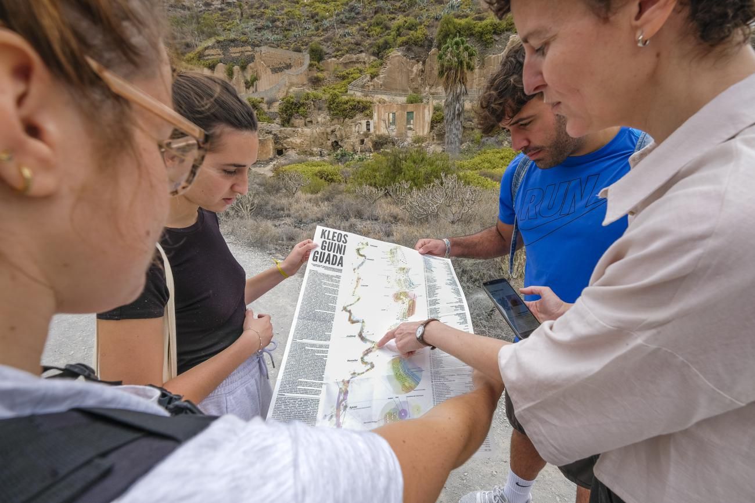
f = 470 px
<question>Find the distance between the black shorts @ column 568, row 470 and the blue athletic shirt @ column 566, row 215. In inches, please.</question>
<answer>24.4 inches</answer>
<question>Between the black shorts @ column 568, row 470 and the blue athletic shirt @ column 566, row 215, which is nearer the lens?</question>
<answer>the black shorts</answer>
